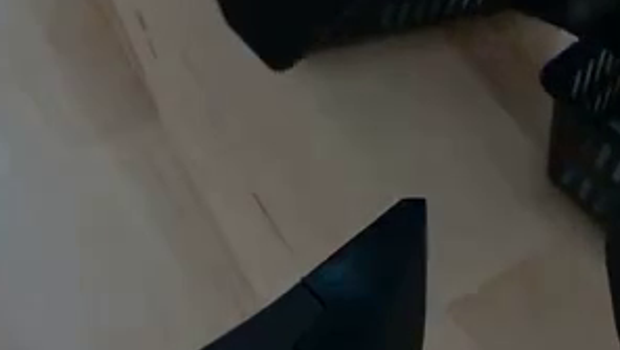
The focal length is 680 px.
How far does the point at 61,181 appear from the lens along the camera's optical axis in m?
0.23

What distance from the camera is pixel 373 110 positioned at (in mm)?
249

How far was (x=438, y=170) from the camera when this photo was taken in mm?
235

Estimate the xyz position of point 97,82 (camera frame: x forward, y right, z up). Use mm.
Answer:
(252, -71, 32)

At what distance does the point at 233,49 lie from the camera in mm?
262

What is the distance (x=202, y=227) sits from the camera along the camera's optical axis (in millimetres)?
222

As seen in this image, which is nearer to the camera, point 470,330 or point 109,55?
point 470,330

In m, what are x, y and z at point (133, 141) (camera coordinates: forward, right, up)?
(0.239, -0.056, 0.012)

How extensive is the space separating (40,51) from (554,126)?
0.18 meters

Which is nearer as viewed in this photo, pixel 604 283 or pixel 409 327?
pixel 409 327

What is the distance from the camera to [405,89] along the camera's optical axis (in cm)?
25.4

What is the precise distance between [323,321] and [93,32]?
221 mm

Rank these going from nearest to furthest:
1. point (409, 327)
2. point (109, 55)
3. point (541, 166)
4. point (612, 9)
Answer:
point (409, 327) → point (612, 9) → point (541, 166) → point (109, 55)

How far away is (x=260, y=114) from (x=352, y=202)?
47 mm

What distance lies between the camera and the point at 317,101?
25.0 cm

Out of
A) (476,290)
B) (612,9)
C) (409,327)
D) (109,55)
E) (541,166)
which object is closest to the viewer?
(409,327)

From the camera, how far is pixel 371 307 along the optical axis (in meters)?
0.07

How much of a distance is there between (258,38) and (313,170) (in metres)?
0.10

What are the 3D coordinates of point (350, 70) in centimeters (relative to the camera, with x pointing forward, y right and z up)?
(25.8, 1.6, 3.9)

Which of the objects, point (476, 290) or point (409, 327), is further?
point (476, 290)

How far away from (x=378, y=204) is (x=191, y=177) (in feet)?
0.20

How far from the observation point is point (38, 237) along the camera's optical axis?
22.0 cm

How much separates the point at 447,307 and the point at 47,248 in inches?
4.62
